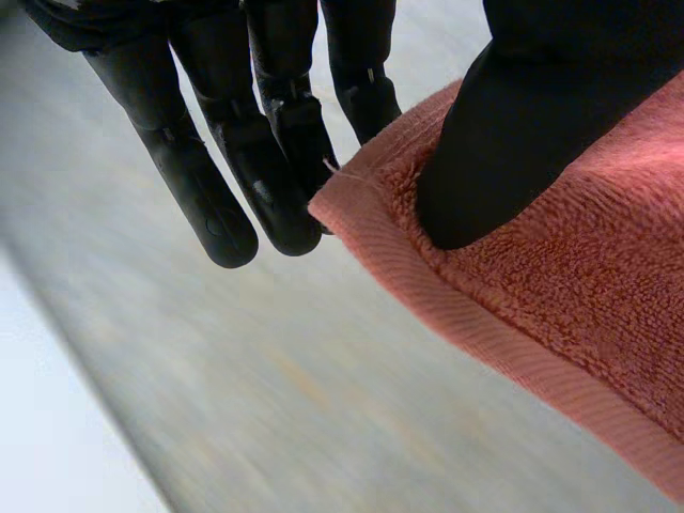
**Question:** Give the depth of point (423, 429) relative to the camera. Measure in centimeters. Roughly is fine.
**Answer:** 47 cm

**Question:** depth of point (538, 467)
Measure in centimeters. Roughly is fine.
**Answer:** 43 cm

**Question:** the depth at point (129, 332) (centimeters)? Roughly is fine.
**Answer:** 62 cm

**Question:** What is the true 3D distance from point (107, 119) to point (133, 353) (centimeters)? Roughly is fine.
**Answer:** 43 cm

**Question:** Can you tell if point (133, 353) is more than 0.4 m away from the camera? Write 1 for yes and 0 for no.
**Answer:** 1

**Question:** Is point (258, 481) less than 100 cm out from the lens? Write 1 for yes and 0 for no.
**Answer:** 1

